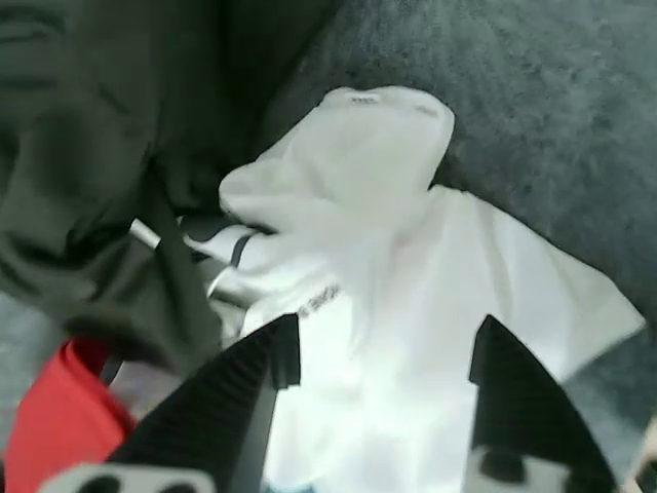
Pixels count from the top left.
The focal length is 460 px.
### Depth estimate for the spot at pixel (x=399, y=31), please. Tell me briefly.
Maybe 186 mm.

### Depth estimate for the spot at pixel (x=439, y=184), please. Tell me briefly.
Maybe 199 mm.

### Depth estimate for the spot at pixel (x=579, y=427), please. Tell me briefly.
Maybe 85 mm.

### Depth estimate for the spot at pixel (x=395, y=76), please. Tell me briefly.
Maybe 191 mm.

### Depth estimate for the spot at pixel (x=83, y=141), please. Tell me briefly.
Maybe 172 mm.

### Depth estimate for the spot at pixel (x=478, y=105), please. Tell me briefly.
Maybe 188 mm.

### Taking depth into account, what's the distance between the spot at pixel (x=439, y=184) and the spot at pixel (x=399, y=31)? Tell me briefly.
About 64 mm apart.

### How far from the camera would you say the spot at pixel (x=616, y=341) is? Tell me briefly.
Maybe 198 mm.

